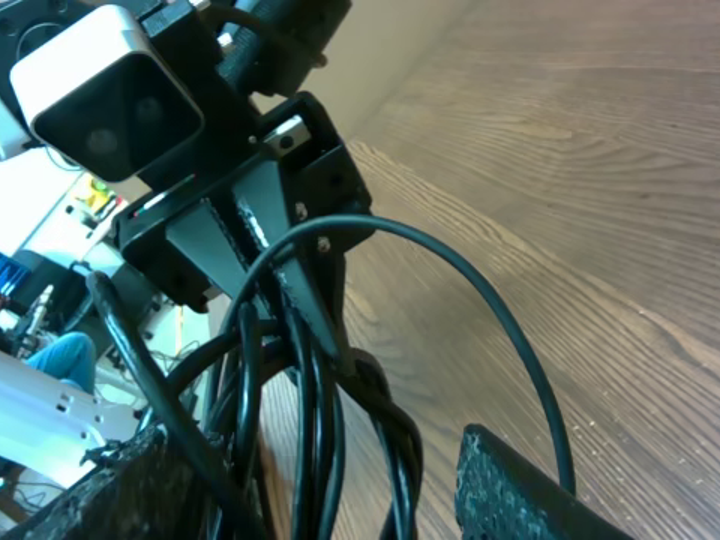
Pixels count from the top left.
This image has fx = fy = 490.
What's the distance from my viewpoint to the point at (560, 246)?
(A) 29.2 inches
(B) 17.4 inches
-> (B)
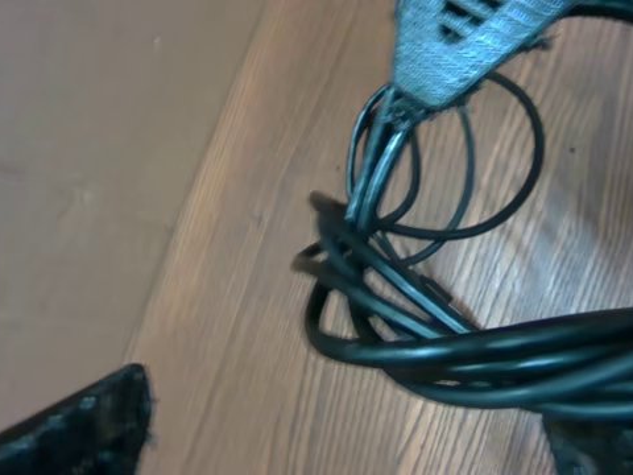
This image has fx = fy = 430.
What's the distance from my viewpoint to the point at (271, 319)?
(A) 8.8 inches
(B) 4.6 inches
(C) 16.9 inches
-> (C)
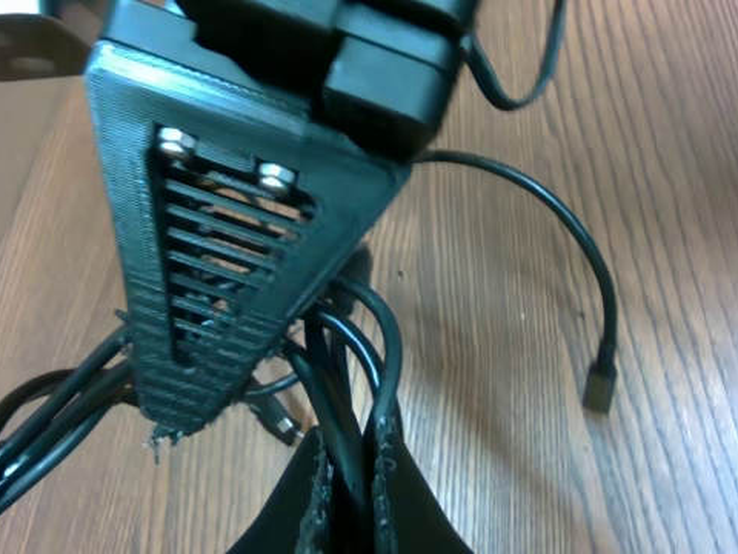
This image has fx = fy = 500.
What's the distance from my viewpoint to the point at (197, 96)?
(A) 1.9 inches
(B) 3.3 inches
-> (B)
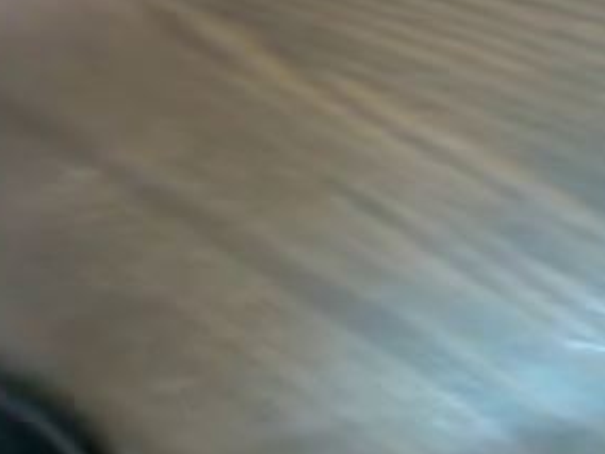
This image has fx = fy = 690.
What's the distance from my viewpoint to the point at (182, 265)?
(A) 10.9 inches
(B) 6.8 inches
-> (A)
